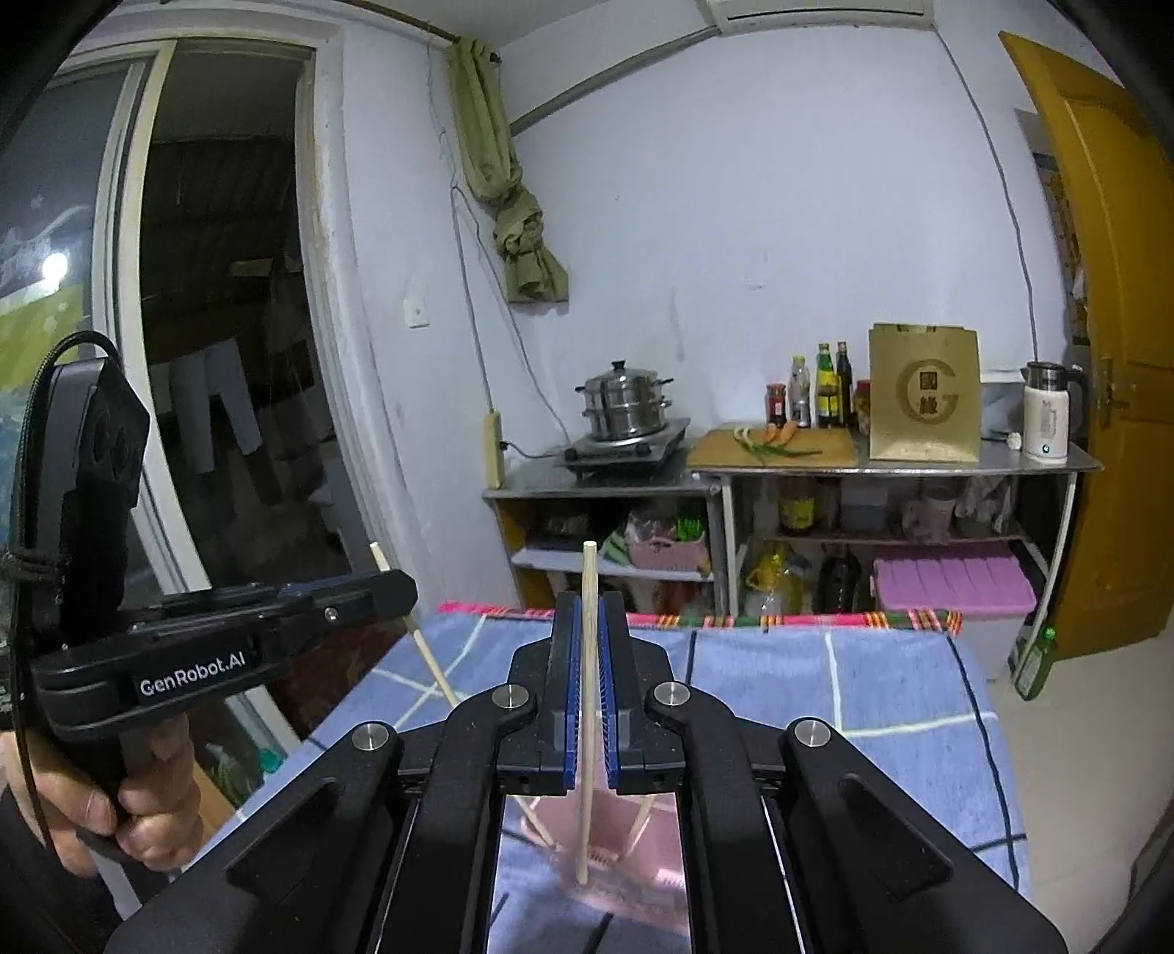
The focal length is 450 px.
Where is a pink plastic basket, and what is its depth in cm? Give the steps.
Location: (650, 555)
Edge pixels: (629, 558), (708, 552)
Apparent span = sqrt((708 - 629)**2 + (558 - 552)**2) = 79 px
True span ~ 23.0 cm
Depth = focal length * true span / apparent span = 450 * 23.0 / 79 = 131.0 cm
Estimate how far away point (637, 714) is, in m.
0.076
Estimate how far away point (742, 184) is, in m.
1.152
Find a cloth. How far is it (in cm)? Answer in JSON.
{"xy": [536, 276], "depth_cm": 148.4}
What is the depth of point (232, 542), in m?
2.588
